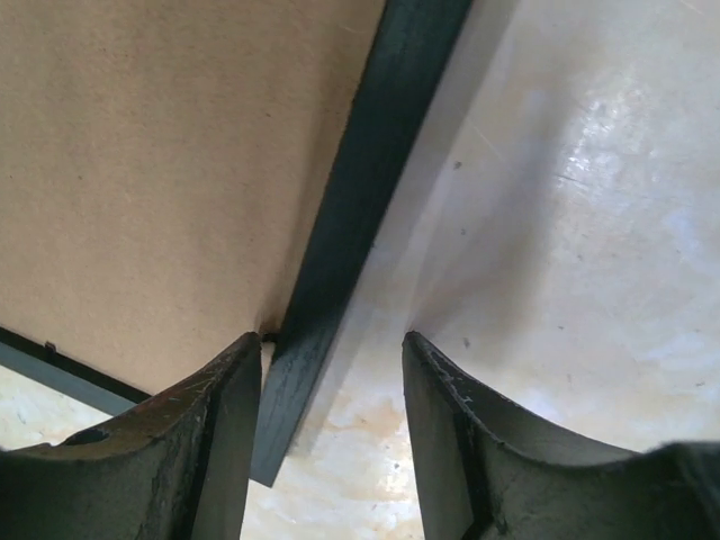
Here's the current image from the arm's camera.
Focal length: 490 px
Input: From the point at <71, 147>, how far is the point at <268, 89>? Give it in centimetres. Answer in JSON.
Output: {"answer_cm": 6.4}
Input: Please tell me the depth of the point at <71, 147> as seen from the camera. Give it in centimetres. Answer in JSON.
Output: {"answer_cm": 13.4}
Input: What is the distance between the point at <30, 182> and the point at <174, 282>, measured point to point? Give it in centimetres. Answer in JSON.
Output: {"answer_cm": 5.2}
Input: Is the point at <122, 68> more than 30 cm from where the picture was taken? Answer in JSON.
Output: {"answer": false}
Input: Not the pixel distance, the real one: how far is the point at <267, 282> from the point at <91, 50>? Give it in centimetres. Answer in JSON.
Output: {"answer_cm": 7.5}
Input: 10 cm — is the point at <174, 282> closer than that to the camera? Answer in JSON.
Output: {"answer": false}
